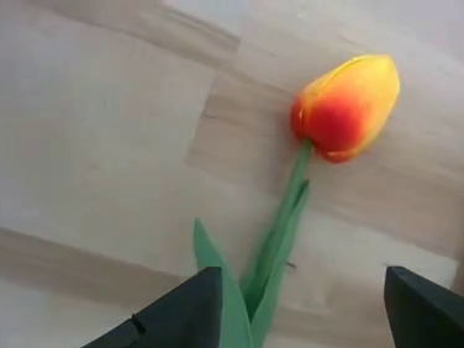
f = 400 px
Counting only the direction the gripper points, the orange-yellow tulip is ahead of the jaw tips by 6.1 centimeters.
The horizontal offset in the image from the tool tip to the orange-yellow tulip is 1.5 centimeters right.
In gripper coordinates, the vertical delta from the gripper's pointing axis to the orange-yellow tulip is 4.2 centimeters up.
